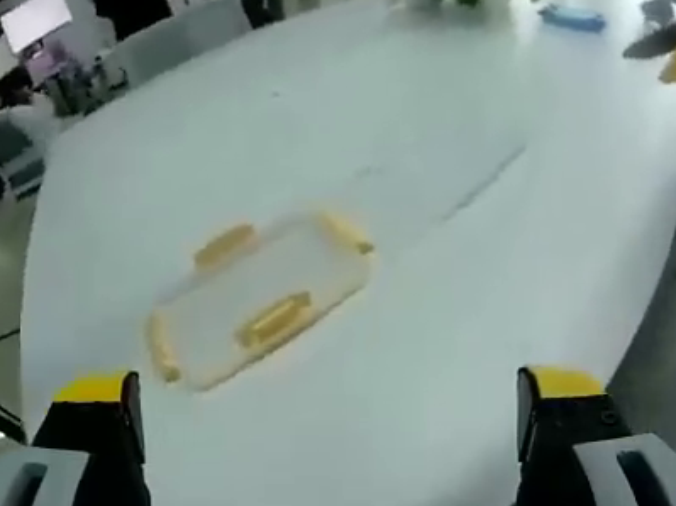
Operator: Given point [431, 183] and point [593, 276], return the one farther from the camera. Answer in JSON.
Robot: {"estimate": "point [431, 183]"}
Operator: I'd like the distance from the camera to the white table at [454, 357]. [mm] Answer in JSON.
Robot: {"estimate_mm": 228}
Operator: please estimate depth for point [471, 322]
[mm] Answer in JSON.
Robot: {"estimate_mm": 241}
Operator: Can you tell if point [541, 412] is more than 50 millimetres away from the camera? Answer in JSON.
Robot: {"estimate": true}
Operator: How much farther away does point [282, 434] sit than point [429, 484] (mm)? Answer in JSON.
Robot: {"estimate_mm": 40}
